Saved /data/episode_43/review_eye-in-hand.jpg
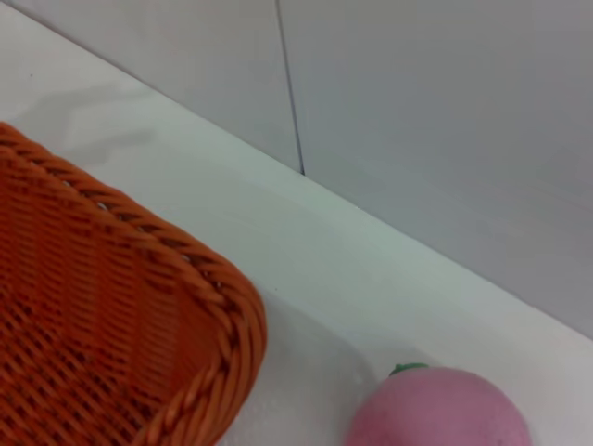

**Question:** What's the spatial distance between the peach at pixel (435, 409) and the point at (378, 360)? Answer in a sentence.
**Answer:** The straight-line distance between the peach at pixel (435, 409) and the point at (378, 360) is 2.4 inches.

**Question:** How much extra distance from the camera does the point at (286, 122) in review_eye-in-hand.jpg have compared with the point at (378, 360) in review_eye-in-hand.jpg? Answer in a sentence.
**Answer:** The point at (286, 122) in review_eye-in-hand.jpg sits deeper in the scene than the point at (378, 360) in review_eye-in-hand.jpg, by 2.3 inches.

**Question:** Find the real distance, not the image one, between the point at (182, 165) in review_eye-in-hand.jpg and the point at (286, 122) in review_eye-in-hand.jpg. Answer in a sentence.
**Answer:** The estimated distance from the point at (286, 122) in review_eye-in-hand.jpg to the point at (182, 165) in review_eye-in-hand.jpg is 3.2 inches.

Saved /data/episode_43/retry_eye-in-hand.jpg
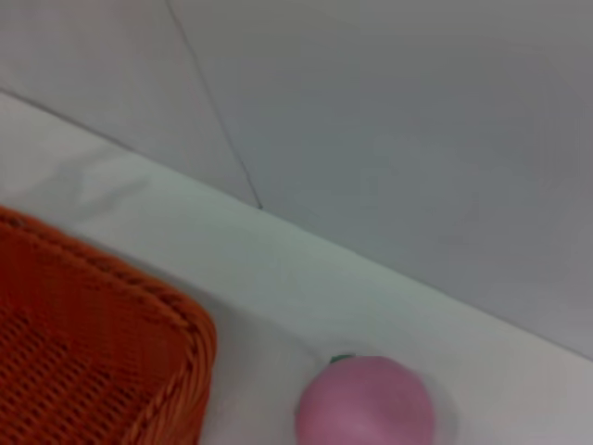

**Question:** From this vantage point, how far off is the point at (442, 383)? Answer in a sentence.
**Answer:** In camera coordinates, the point at (442, 383) has a depth of 12.1 inches.

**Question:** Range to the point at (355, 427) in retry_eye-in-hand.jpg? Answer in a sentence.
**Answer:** Relative to the camera, the point at (355, 427) in retry_eye-in-hand.jpg sits at a depth of 10.4 inches.

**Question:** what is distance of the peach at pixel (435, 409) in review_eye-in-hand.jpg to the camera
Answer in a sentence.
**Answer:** Seen from the camera, the peach at pixel (435, 409) in review_eye-in-hand.jpg lies at a depth of 7.6 inches.

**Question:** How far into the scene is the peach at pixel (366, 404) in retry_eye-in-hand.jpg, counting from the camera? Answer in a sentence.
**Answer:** The peach at pixel (366, 404) in retry_eye-in-hand.jpg has a depth from the camera of 10.6 inches.

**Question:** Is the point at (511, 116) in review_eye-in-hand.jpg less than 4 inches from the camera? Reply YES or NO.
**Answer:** NO

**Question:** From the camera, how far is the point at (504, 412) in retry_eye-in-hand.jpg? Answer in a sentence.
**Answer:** The point at (504, 412) in retry_eye-in-hand.jpg is at a depth of 11.5 inches.

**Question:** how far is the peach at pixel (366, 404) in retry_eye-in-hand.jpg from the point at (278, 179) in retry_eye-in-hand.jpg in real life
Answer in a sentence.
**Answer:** Taking depth into account, the point at (278, 179) in retry_eye-in-hand.jpg and the peach at pixel (366, 404) in retry_eye-in-hand.jpg are 6.3 inches apart.

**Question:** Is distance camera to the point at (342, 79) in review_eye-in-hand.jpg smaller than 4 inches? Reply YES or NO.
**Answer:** NO

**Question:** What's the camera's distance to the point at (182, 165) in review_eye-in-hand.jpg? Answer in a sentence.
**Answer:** In camera coordinates, the point at (182, 165) in review_eye-in-hand.jpg has a depth of 13.9 inches.

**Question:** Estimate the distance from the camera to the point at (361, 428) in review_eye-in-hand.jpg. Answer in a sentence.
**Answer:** The point at (361, 428) in review_eye-in-hand.jpg appears at a camera distance of 8.1 inches.

